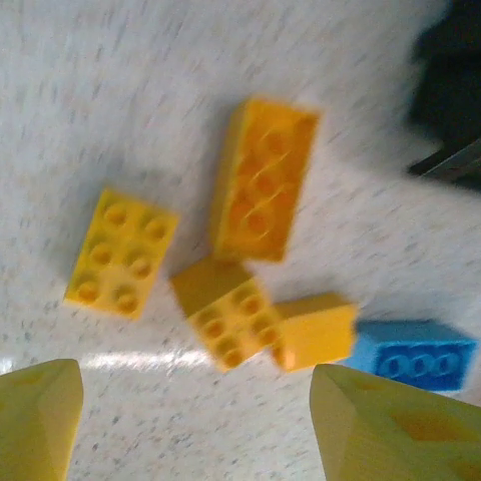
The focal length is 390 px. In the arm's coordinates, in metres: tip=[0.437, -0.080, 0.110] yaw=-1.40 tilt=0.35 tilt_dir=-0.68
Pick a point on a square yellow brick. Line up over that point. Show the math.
Square yellow brick: at (226, 308)
Where the gripper would land: (150, 284)
Gap right in the picture ~ 0.025 m
Gap up in the picture ~ -0.005 m
Picture right, in the arm's axes = (cos(yaw), sin(yaw)) = (cos(-1.40), sin(-1.40)) = (0.170, -0.985)
Picture up, in the arm's axes = (-sin(yaw), cos(yaw)) = (0.985, 0.170)
Move = gap right * picture right + gap up * picture up = 0.025 * (0.170, -0.985) + (-0.005) * (0.985, 0.170) = (-0.001, -0.025) m
Target = tip + move = (0.437, -0.080) + (-0.001, -0.025) = (0.436, -0.105) m
Distance to move = sqrt((-0.001)**2 + (-0.025)**2) = 0.025 m
Already lined up (within 0.02 m)? 0.025 >= 0.02, so no
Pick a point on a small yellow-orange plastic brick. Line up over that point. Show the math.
Small yellow-orange plastic brick: at (128, 237)
Where the gripper would land: (150, 284)
Gap right in the picture ~ -0.009 m
Gap up in the picture ~ 0.021 m
Picture right, in the arm's axes = (cos(yaw), sin(yaw)) = (cos(-1.40), sin(-1.40)) = (0.170, -0.985)
Picture up, in the arm's axes = (-sin(yaw), cos(yaw)) = (0.985, 0.170)
Move = gap right * picture right + gap up * picture up = -0.009 * (0.170, -0.985) + 0.021 * (0.985, 0.170) = (0.019, 0.012) m
Target = tip + move = (0.437, -0.080) + (0.019, 0.012) = (0.456, -0.068) m
Distance to move = sqrt(0.019**2 + 0.012**2) = 0.022 m
Already lined up (within 0.02 m)? 0.022 >= 0.02, so no
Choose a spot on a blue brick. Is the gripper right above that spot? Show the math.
Blue brick: at (425, 355)
Where the gripper would land: (150, 284)
Gap right in the picture ~ 0.142 m
Gap up in the picture ~ -0.052 m
Picture right, in the arm's axes = (cos(yaw), sin(yaw)) = (cos(-1.40), sin(-1.40)) = (0.170, -0.985)
Picture up, in the arm's axes = (-sin(yaw), cos(yaw)) = (0.985, 0.170)
Move = gap right * picture right + gap up * picture up = 0.142 * (0.170, -0.985) + (-0.052) * (0.985, 0.170) = (-0.027, -0.149) m
Target = tip + move = (0.437, -0.080) + (-0.027, -0.149) = (0.410, -0.229) m
Distance to move = sqrt((-0.027)**2 + (-0.149)**2) = 0.151 m
Lined up (within 0.02 m)? 0.151 >= 0.02, so no
